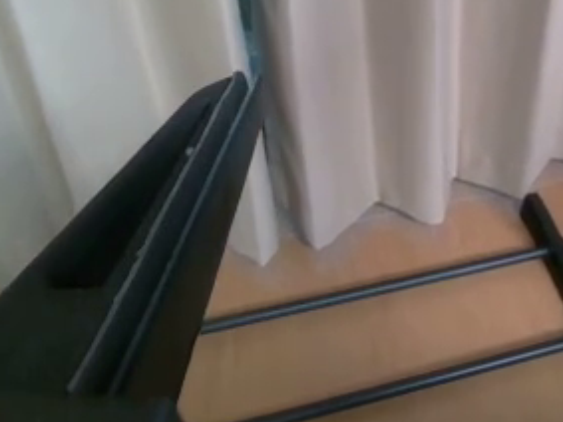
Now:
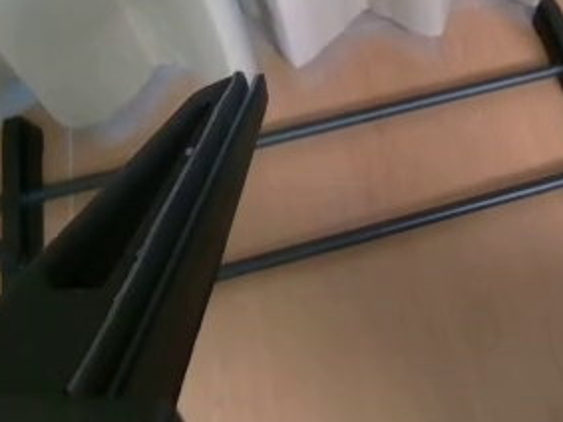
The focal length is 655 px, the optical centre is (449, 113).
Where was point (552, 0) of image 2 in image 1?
[536, 195]
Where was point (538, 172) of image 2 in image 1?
[527, 342]
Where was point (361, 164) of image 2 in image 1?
[367, 334]
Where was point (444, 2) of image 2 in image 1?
[443, 193]
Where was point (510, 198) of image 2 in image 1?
[502, 364]
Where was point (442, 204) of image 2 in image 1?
[441, 370]
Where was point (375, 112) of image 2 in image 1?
[381, 288]
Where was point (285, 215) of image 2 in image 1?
[297, 381]
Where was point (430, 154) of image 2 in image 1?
[430, 325]
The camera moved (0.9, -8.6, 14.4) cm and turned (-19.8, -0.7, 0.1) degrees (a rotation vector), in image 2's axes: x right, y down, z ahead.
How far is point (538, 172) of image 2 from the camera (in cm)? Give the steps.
In image 1: (527, 342)
Lens distortion: small
Without the rotation = (527, 342) rotated by (19.8, 0.7, -0.1) degrees = (531, 107)
Disparity in y = 107 − 172 = -65 px
Pixels from centre = 107 − 113 = -6 px
Depth = (focal length × move down − pixels from centre × move ahead) / disparity = (655 × (-8.6) − (-6) × 14.4) / (-65) = (-5633 − (-86.4)) / (-65) = -5546.6 / (-65) = 85.3 cm
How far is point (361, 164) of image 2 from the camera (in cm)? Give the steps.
In image 1: (367, 334)
Lens distortion: small
Without the rotation = (367, 334) rotated by (19.8, 0.7, -0.1) degrees = (379, 100)
Disparity in y = 100 − 164 = -64 px
Pixels from centre = 100 − 113 = -13 px
Depth = (focal length × move down − pixels from centre × move ahead) / disparity = (655 × (-8.6) − (-13) × 14.4) / (-64) = (-5633 − (-187.2)) / (-64) = -5445.8 / (-64) = 85.1 cm
